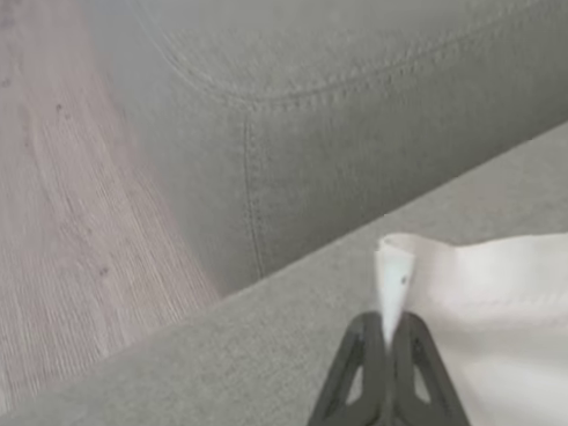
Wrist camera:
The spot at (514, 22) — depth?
30.5 centimetres.

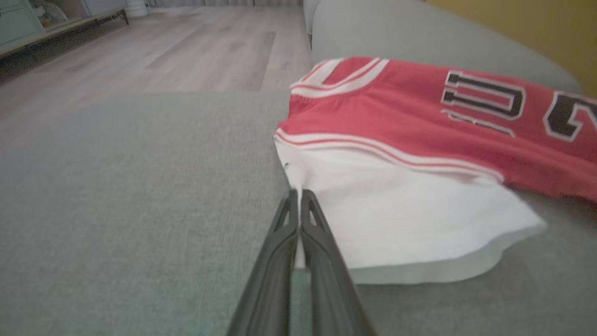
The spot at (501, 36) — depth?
59.4 centimetres.

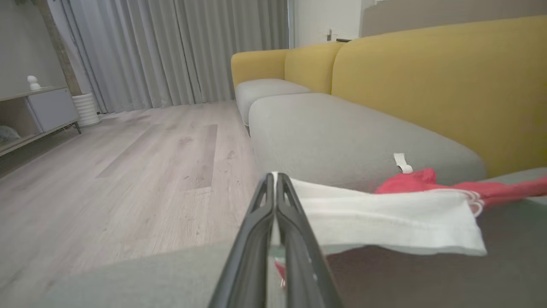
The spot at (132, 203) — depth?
98.5 centimetres.

